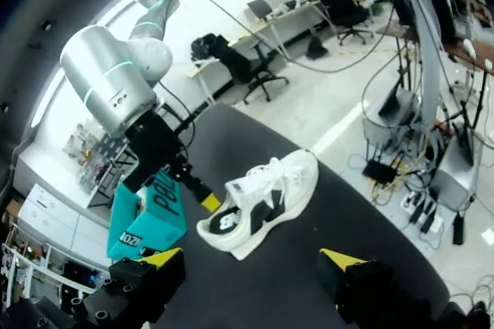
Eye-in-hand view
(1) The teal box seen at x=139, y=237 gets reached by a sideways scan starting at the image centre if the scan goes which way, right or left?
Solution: Left
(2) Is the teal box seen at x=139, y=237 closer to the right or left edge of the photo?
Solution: Left
